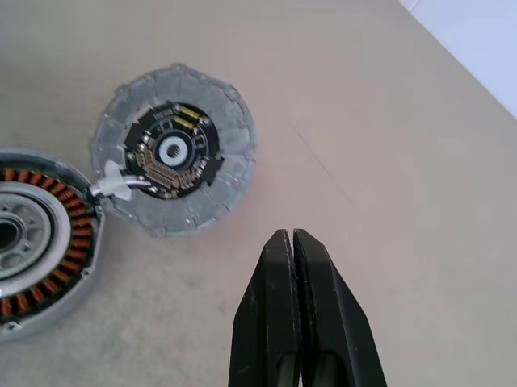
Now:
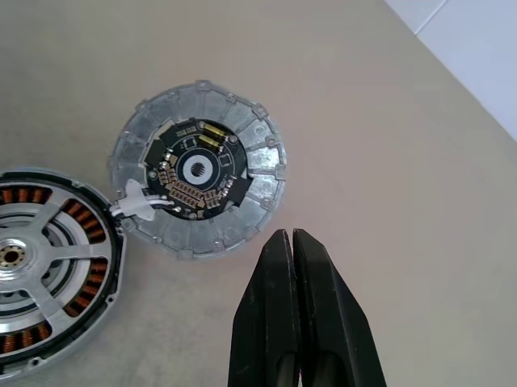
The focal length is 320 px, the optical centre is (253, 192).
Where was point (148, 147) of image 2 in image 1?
[127, 129]
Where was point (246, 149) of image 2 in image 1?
[219, 130]
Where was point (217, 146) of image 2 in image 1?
[192, 128]
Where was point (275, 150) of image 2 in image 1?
[245, 131]
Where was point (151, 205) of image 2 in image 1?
[128, 186]
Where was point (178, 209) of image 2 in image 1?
[154, 189]
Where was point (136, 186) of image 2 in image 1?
[114, 167]
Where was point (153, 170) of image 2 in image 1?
[132, 152]
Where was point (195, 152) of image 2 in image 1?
[171, 134]
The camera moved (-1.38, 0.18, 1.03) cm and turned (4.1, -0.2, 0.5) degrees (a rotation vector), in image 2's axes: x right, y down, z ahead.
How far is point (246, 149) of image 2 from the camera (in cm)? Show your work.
Same point in image 1: (219, 130)
Lens distortion: small
Without the rotation = (219, 130) rotated by (-4.1, 0.2, -0.5) degrees = (220, 154)
Disparity in x = 220 − 246 = -26 px
Pixels from centre = 220 − 253 = -33 px
Depth = (focal length × move right − pixels from centre × move ahead) / disparity = (320 × (-1.38) − (-33) × 1.03) / (-26) = (-441.6 − (-33.99)) / (-26) = -407.61 / (-26) = 15.7 cm
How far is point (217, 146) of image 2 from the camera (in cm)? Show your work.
Same point in image 1: (192, 128)
Lens distortion: small
Without the rotation = (192, 128) rotated by (-4.1, 0.2, -0.5) degrees = (193, 152)
Disparity in x = 193 − 217 = -24 px
Pixels from centre = 193 − 253 = -60 px
Depth = (focal length × move right − pixels from centre × move ahead) / disparity = (320 × (-1.38) − (-60) × 1.03) / (-24) = (-441.6 − (-61.8)) / (-24) = -379.8 / (-24) = 15.8 cm
